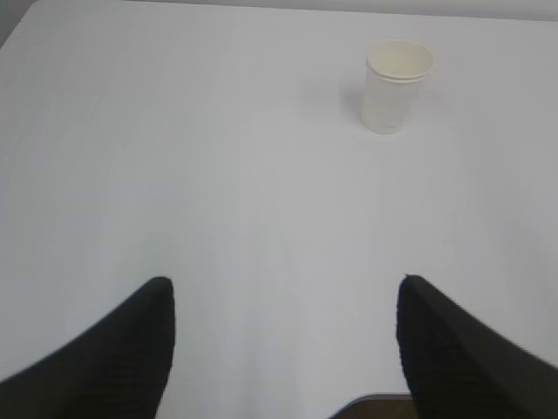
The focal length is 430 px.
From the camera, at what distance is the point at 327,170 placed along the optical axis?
0.477 meters

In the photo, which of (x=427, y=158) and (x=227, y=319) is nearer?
(x=227, y=319)

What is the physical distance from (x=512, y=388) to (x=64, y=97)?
57.4cm

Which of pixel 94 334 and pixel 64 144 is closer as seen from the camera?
pixel 94 334

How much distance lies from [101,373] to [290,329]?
302mm

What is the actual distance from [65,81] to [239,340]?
408 millimetres

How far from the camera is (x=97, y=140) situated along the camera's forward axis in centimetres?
49.0

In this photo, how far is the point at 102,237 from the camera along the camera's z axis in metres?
0.410

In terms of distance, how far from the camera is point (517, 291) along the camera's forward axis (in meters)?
0.393

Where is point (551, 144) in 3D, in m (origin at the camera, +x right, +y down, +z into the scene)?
(0.325, -0.061, 0.516)

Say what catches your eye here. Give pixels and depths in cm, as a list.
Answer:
- cup (396, 85): 45.5 cm

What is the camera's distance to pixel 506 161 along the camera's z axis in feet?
1.628

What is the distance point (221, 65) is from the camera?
1.930 ft

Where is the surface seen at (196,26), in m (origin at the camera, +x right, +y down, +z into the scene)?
(-0.123, -0.251, 0.643)

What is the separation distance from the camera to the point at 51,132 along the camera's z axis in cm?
49.5

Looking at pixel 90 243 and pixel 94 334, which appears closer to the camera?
pixel 94 334

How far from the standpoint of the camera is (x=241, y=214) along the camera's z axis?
43.4cm

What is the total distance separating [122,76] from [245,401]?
0.430m
